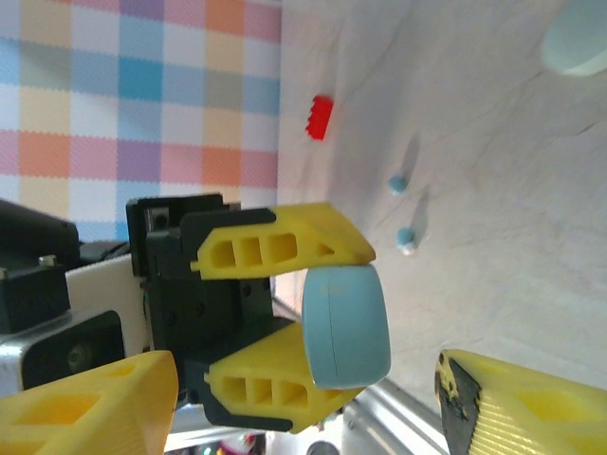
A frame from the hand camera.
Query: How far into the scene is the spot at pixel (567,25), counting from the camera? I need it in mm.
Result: 209 millimetres.
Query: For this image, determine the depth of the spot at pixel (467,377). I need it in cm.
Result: Close to 8 centimetres.
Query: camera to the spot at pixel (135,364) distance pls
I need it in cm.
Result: It's about 8 centimetres away.
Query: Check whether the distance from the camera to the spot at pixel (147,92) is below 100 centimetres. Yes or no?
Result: yes
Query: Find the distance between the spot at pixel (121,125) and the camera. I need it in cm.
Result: The depth is 78 centimetres.
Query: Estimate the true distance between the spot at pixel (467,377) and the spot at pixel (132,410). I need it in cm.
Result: Close to 7 centimetres.
